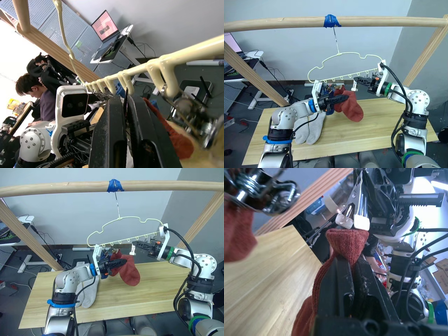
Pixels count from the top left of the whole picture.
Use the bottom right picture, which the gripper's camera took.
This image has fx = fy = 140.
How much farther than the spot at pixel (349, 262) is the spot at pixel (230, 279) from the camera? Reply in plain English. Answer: That's about 19.6 cm.
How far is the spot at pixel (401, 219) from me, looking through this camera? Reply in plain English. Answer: 16.8 cm.
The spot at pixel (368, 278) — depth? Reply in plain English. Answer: It's roughly 6.8 cm from the lens.
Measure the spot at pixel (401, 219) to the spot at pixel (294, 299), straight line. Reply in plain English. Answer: About 32.7 cm apart.
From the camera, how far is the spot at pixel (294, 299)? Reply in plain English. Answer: Roughly 37.2 cm.
